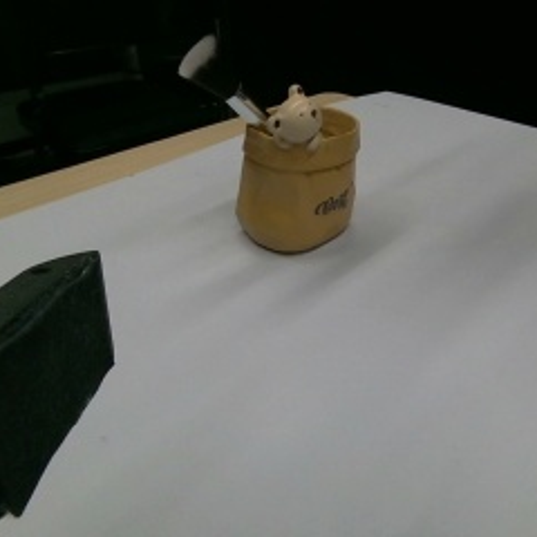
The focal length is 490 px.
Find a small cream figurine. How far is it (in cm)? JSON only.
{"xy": [291, 124], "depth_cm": 27.0}
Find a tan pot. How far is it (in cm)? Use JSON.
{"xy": [296, 184], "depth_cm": 29.8}
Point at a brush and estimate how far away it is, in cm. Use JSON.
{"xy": [206, 70], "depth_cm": 27.0}
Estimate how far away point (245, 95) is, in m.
0.28
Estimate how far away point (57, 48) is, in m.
1.52
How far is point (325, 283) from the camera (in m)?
0.30
